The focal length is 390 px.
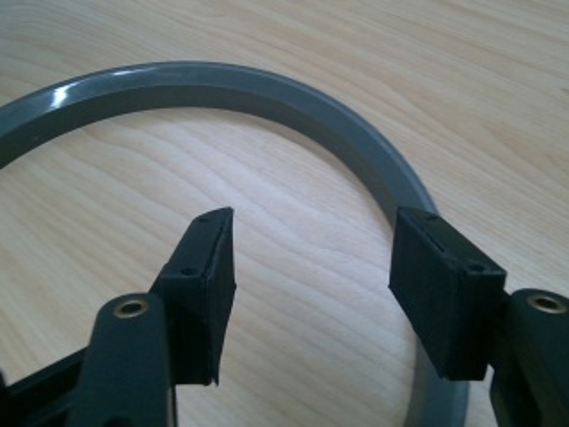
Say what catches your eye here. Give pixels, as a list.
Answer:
- grey plastic ring (200, 84)

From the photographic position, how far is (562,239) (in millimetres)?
176

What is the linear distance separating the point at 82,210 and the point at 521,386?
0.188m

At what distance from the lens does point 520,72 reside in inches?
9.20

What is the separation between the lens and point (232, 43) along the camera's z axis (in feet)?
0.827

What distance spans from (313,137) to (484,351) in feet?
0.497

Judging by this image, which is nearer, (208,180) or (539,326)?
(539,326)

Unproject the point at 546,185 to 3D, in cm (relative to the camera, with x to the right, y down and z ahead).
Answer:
(13.0, -1.4, 19.1)

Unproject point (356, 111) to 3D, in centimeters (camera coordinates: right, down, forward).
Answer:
(4.1, -5.8, 21.9)

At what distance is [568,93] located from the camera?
0.224 meters

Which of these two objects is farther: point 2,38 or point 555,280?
point 2,38

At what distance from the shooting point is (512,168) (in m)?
0.197

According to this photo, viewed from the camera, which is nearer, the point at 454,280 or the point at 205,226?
the point at 454,280

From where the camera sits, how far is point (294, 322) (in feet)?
0.521

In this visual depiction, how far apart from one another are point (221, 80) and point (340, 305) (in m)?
0.136

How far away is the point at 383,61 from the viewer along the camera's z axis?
0.789ft

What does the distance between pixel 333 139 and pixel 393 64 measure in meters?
0.078

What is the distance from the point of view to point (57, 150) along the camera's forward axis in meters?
0.208
